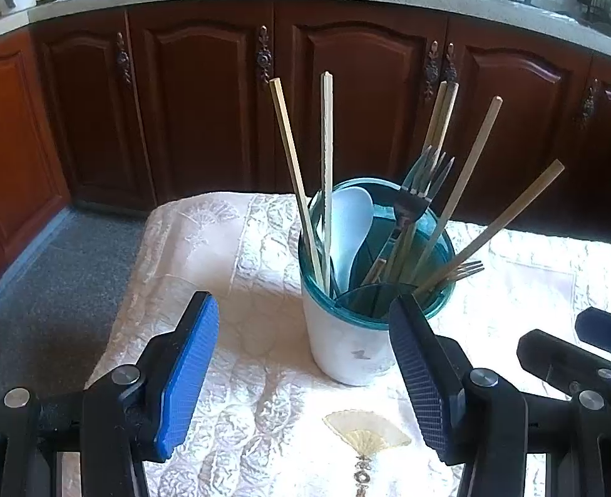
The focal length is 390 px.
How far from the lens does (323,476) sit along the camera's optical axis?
0.258 meters

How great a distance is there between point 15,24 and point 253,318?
3.665 feet

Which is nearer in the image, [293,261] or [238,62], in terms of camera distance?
[293,261]

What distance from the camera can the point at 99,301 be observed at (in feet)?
3.317

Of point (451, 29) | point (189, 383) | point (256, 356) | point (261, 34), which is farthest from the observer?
point (261, 34)

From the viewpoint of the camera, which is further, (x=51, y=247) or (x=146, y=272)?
(x=51, y=247)

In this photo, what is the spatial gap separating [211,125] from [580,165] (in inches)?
40.12

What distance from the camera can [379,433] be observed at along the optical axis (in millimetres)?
287

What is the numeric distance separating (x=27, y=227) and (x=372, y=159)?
1.105 m

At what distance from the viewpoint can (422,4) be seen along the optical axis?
671 mm

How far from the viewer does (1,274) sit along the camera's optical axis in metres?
0.935

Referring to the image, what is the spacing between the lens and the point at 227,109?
36.61 inches

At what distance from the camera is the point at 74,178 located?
1169mm

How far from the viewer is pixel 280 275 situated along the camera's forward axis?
384 mm

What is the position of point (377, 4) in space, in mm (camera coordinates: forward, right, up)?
(702, 158, 522)

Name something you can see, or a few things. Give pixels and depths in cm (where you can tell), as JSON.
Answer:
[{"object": "quilted counter", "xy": [245, 491], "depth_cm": 24.3}, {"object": "white spoon", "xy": [350, 229], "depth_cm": 30.9}, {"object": "utensil holder", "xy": [358, 303]}]

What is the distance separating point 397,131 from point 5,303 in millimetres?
1270

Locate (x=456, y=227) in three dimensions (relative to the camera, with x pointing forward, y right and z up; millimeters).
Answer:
(400, 165, 20)
